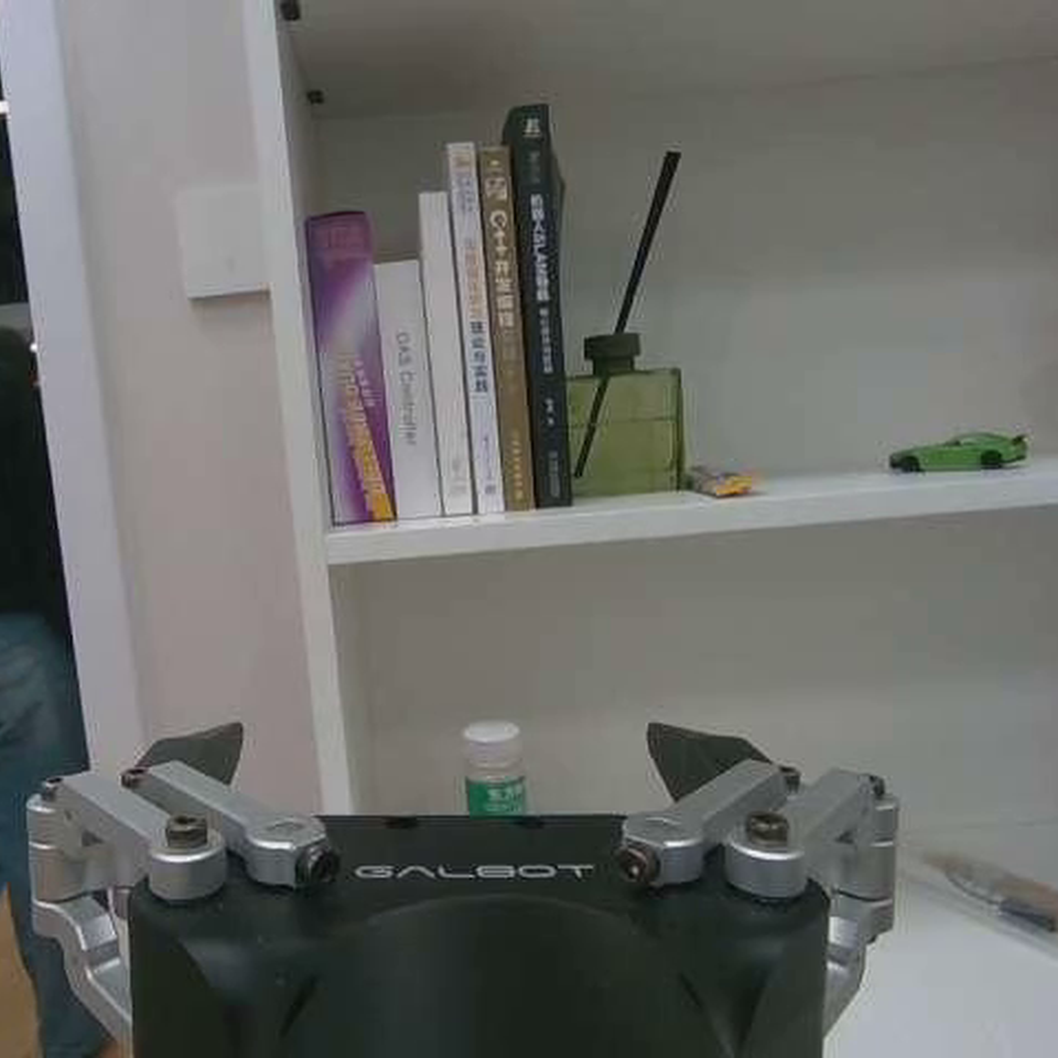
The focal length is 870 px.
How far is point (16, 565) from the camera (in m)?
1.354
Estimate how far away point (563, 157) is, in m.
0.730
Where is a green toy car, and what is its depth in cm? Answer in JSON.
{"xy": [962, 452], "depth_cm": 59.1}
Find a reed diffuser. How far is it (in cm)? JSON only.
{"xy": [620, 422], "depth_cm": 63.2}
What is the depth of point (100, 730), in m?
0.796
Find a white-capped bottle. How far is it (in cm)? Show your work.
Pixel: (492, 768)
Opposite edges: (465, 770), (522, 767)
Apparent span = √((522 − 465)² + (770 − 767)²) = 57 px
True span ≈ 3.8 cm
Distance = focal length × true span ÷ apparent span = 870 × 3.8 ÷ 57 = 58.0 cm
